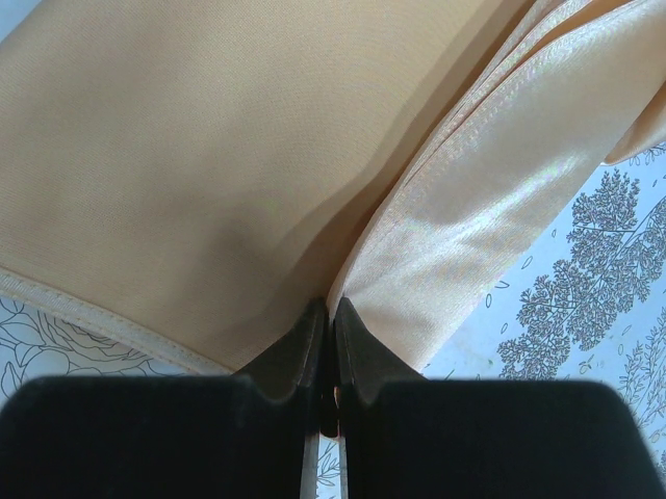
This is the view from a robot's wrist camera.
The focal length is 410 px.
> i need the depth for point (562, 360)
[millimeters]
217
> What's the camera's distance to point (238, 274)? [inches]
5
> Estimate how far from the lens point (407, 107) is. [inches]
6
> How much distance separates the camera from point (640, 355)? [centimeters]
24
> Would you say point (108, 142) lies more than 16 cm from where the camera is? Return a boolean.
False
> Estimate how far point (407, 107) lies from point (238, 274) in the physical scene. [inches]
3
